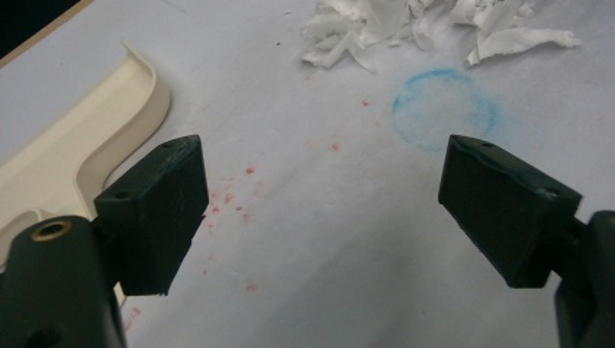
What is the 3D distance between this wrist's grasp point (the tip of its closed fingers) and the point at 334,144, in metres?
0.050

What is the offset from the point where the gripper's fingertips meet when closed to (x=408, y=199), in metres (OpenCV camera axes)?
(0.037, 0.015, 0.024)

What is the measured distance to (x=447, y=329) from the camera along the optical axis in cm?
10.5

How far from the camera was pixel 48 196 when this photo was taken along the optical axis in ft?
0.650

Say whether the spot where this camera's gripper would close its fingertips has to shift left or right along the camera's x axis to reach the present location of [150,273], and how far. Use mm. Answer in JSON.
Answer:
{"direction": "left", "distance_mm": 43}

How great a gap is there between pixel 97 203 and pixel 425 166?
119mm

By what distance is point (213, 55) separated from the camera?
224 mm

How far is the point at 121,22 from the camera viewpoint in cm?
29.8

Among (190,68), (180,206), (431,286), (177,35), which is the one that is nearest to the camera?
(180,206)

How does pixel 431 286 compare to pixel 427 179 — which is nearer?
pixel 431 286

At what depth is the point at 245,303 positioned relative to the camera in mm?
130

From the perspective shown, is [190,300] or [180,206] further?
[190,300]

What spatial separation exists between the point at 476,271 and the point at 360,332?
0.047 m

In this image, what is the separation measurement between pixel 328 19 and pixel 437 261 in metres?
0.160

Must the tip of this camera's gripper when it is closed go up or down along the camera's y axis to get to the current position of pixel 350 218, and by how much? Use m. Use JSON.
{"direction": "down", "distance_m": 0.023}

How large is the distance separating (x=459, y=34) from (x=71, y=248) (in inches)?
7.43

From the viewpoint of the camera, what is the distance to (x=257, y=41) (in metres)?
0.217

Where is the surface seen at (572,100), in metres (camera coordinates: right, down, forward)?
(0.112, -0.031, 0.132)

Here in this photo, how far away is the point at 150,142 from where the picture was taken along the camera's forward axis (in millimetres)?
197

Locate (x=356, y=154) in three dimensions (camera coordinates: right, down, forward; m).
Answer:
(0.023, -0.009, 0.150)

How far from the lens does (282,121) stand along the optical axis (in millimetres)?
174

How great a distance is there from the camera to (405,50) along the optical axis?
0.566ft

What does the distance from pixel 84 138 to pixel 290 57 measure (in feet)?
0.504

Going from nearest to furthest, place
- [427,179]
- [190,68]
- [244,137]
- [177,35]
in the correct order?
1. [427,179]
2. [244,137]
3. [190,68]
4. [177,35]

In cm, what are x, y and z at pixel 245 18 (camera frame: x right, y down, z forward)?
(-4.7, -11.8, 23.7)

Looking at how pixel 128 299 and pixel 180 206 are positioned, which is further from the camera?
pixel 128 299

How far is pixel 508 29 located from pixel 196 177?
168 mm
